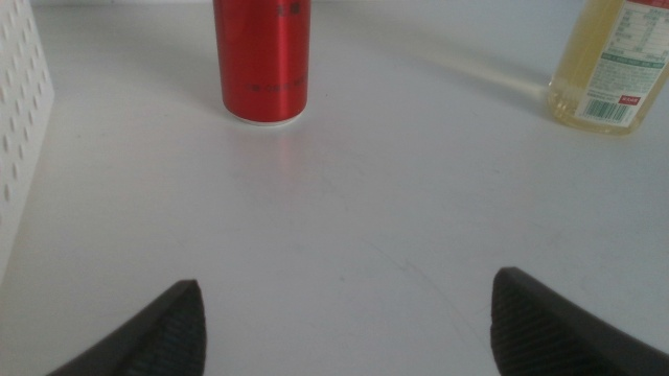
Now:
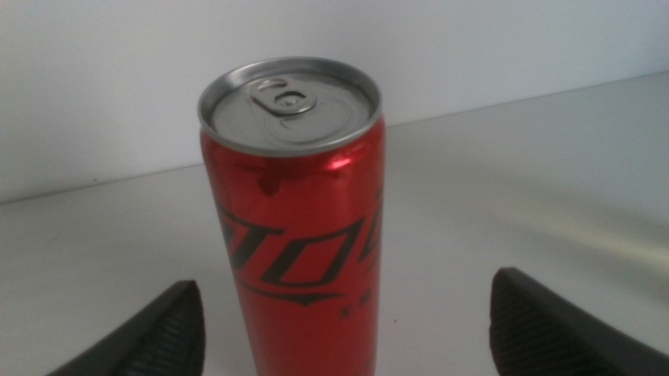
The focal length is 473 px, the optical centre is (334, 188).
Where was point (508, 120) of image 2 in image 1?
[471, 18]
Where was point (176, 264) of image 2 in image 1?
[202, 58]
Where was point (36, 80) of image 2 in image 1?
out of view
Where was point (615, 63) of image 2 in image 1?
out of view
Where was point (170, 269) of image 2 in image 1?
[199, 60]
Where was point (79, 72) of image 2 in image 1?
out of view
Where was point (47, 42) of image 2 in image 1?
out of view
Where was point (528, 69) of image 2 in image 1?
out of view
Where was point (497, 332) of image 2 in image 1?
on the gripper
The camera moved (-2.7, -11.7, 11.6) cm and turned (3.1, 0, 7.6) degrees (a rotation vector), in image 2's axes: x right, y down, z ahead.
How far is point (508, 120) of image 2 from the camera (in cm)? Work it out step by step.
Same point in image 1: (471, 18)
Lens distortion: small
Corrected for the turn = (471, 18) rotated by (-3.1, 0, -7.6) degrees = (447, 30)
Disparity in y = 30 - 120 = -90 px
Pixels from centre = 30 - 188 = -158 px
Depth = (focal length × move down - pixels from centre × move ahead) / disparity = (473 × (-11.7) - (-158) × 11.6) / (-90) = (-5534.1 - (-1832.8)) / (-90) = -3701.3 / (-90) = 41.1 cm
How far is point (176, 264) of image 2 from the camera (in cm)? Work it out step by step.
Same point in image 1: (202, 58)
Lens distortion: small
Corrected for the turn = (202, 58) rotated by (-3.1, 0, -7.6) degrees = (189, 103)
Disparity in y = 103 - 264 = -161 px
Pixels from centre = 103 - 188 = -85 px
Depth = (focal length × move down - pixels from centre × move ahead) / disparity = (473 × (-11.7) - (-85) × 11.6) / (-161) = (-5534.1 - (-986)) / (-161) = -4548.1 / (-161) = 28.2 cm
